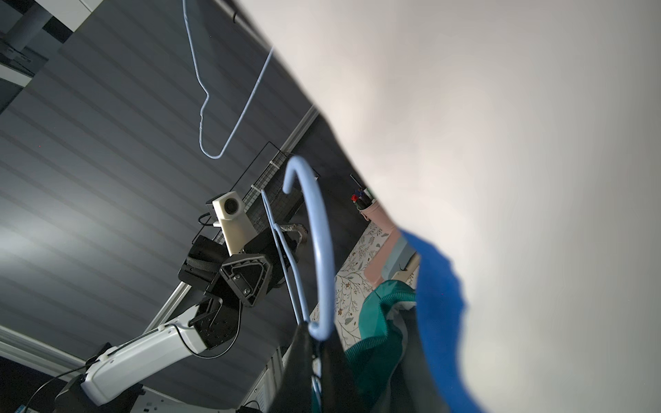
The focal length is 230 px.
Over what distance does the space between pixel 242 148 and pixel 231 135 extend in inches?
1.82

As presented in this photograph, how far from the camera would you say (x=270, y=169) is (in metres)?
0.71

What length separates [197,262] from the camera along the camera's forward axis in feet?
1.17

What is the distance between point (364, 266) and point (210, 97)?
2.091 ft

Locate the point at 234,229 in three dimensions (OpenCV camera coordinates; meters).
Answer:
(-0.123, 0.035, 0.333)

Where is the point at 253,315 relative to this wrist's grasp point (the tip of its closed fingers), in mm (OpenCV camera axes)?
(-220, 296, 671)

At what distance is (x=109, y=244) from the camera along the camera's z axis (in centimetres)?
62.6

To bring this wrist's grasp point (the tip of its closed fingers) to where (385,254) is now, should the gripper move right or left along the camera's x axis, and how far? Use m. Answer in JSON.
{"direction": "right", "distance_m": 0.166}

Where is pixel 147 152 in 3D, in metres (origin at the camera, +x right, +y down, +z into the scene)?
(-0.470, -0.128, 0.631)

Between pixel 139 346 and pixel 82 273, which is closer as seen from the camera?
pixel 139 346

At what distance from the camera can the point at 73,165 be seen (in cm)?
58.5

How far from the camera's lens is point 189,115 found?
654 millimetres

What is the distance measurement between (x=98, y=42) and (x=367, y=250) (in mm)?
878

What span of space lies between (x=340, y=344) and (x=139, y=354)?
1.496 ft

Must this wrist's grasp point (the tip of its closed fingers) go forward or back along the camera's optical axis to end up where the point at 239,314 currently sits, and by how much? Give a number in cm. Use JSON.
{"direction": "forward", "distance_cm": 28.6}

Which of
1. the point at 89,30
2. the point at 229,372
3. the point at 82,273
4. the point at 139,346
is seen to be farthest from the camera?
the point at 229,372

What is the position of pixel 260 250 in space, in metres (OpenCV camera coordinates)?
(-0.082, 0.060, 0.318)

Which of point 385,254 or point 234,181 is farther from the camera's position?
point 234,181

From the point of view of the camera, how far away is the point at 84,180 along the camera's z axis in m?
0.59

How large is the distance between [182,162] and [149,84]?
0.20m

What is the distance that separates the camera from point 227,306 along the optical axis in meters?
0.38

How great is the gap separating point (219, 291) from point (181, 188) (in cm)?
40.8

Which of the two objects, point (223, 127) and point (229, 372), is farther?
point (229, 372)

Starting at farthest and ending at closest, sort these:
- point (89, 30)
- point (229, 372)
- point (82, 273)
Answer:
point (229, 372) > point (82, 273) > point (89, 30)

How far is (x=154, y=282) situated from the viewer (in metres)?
0.67

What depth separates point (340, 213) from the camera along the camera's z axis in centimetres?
82.4

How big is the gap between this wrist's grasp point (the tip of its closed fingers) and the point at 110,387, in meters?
0.48
